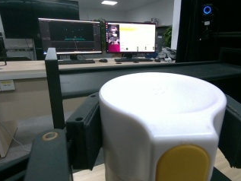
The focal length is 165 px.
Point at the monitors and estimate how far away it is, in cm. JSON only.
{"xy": [96, 36], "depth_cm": 187.1}
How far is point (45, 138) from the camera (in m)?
0.065
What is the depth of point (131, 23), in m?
1.929
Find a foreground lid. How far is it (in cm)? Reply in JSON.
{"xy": [161, 109], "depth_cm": 6.7}
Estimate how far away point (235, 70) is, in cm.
30.8
